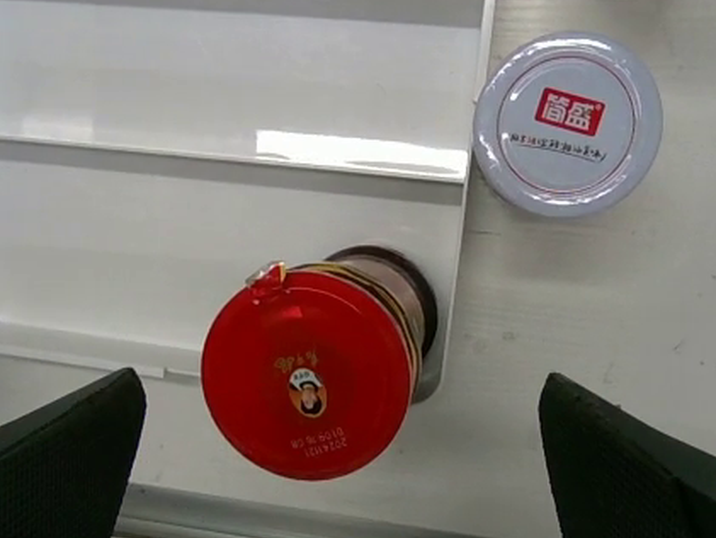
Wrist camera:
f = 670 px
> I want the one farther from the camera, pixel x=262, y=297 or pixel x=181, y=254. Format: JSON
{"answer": "pixel x=181, y=254"}
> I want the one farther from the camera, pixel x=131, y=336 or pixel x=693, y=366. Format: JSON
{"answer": "pixel x=131, y=336"}
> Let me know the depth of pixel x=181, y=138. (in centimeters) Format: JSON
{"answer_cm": 34}
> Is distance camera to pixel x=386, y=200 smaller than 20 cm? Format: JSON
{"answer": false}
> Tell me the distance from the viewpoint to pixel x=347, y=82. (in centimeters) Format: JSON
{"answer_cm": 32}
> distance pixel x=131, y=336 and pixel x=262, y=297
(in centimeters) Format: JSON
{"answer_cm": 19}
